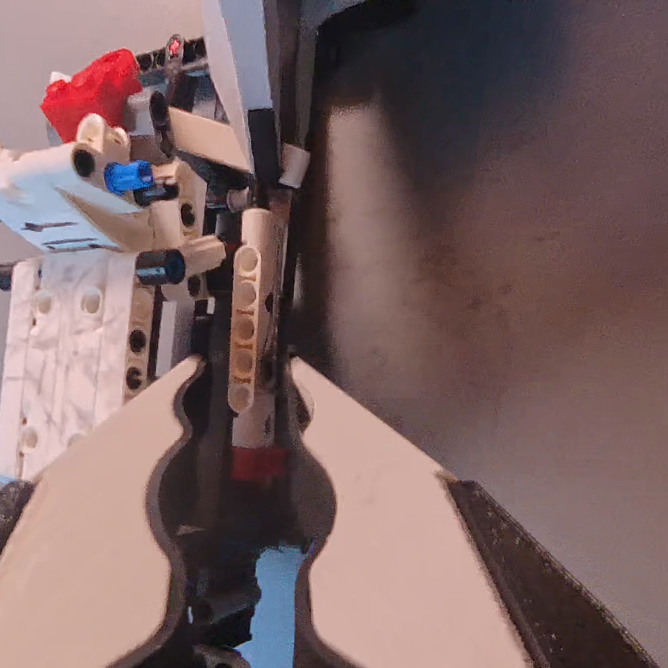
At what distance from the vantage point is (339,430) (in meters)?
0.108

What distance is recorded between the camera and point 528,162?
178 millimetres

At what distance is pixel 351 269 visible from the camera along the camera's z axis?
196mm

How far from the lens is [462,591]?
0.250 feet

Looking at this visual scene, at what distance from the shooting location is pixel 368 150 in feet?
0.644

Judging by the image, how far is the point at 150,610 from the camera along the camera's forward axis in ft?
0.221

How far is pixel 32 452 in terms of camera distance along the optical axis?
0.134 m

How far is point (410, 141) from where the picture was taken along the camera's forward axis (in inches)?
7.52

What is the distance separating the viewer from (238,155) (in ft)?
0.483
